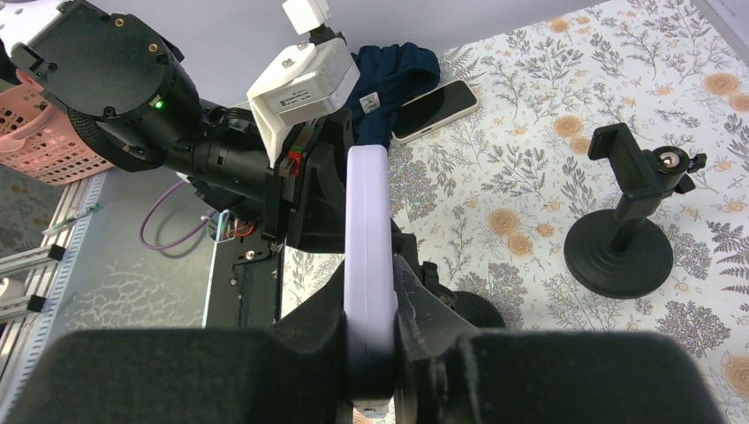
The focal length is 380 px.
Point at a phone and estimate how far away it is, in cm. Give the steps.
Location: (441, 106)
Edge pixels: (394, 128), (472, 91)
Size in the image = sqrt((472 - 394)^2 + (128 - 91)^2) = 86 px
Actual size: about 14.3 cm
Depth = focal length * actual size / size in the image = 380 * 14.3 / 86 = 63.2 cm
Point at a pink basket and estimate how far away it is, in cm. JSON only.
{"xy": [45, 152], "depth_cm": 79.2}
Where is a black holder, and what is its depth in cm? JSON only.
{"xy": [617, 246], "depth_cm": 43.1}
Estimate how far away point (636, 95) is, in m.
0.550
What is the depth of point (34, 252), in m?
0.770
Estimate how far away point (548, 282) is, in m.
0.467
